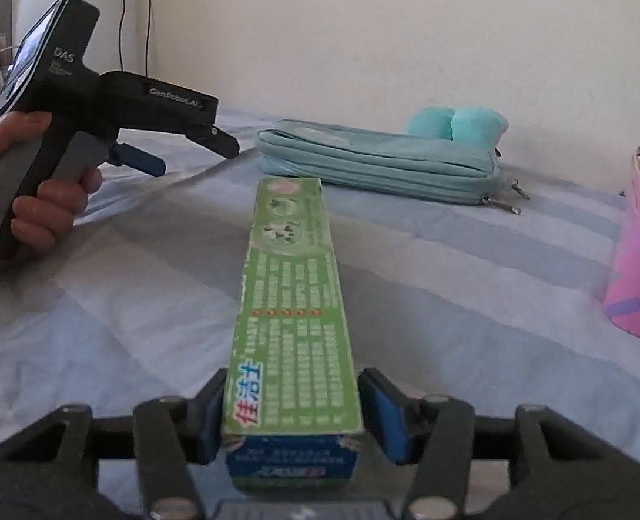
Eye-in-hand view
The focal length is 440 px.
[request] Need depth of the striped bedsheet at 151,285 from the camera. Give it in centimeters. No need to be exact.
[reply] Roughly 22 cm.
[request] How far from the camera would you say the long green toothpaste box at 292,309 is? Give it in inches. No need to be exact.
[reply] The depth is 5 in.
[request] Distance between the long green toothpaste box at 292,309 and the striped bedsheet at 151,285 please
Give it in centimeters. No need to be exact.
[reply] ~11 cm
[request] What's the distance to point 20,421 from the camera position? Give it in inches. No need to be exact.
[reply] I'd say 5 in.
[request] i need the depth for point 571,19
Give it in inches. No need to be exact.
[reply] Approximately 15 in.
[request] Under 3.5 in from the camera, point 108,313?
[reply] no
